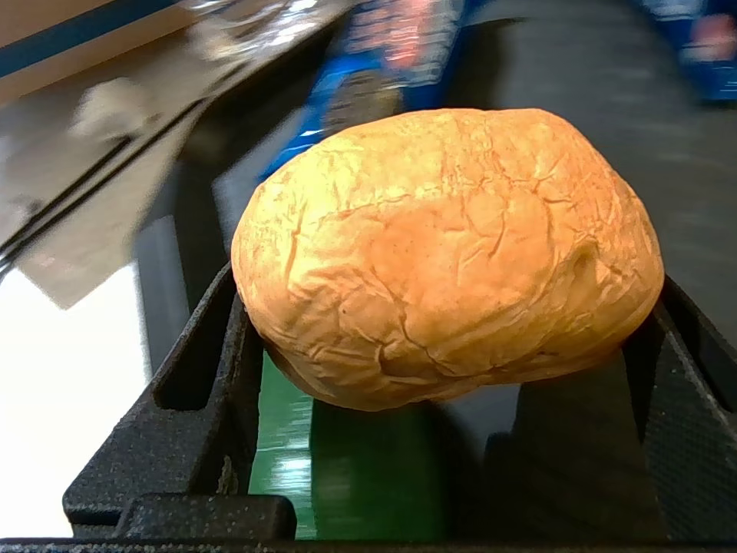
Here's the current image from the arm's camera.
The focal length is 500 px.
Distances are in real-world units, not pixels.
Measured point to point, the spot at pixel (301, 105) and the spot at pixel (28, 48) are 6.7 inches apart.
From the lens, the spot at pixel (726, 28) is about 6.4 inches away.
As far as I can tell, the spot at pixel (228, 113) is 11.1 inches from the camera.
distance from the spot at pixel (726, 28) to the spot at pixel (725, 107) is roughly 1.1 inches
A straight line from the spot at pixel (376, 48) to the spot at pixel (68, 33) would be 7.7 inches long.
